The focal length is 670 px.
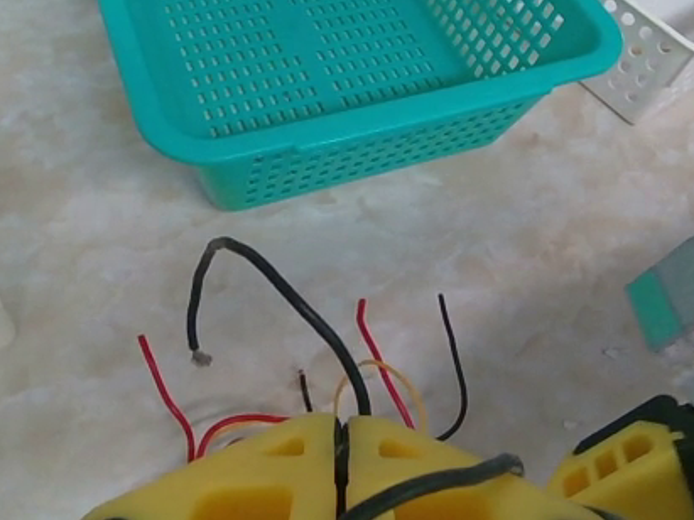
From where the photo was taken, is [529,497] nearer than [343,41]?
Yes

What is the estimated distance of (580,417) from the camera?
0.36 m

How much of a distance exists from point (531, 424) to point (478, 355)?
0.143 ft

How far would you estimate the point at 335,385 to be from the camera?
0.35 meters

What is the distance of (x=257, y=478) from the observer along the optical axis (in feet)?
0.24

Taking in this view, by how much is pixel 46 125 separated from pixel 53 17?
10.1 centimetres

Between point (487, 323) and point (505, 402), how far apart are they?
0.148 feet

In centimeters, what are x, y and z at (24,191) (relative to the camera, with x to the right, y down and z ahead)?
(-18.9, -4.0, 38.3)

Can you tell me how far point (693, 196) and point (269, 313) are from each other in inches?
11.48

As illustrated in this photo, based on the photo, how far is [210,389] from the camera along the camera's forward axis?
1.118 ft

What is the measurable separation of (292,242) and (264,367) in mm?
77

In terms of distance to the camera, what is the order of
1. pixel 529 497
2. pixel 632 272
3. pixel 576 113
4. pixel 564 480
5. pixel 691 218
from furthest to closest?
pixel 576 113
pixel 691 218
pixel 632 272
pixel 564 480
pixel 529 497

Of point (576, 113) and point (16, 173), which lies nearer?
point (16, 173)

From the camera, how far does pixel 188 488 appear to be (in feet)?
0.24

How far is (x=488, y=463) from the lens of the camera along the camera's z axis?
0.255 ft

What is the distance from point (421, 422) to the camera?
1.131 ft

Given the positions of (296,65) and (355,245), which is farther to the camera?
(296,65)

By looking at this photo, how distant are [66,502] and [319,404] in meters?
0.12

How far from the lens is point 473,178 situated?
427 mm

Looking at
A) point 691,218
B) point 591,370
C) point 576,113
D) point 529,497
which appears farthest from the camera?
point 576,113

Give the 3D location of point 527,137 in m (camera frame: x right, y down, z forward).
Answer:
(0.123, -0.084, 0.449)

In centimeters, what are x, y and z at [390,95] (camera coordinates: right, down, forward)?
(3.0, -11.3, 44.8)

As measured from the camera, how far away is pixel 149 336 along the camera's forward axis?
35.0 cm
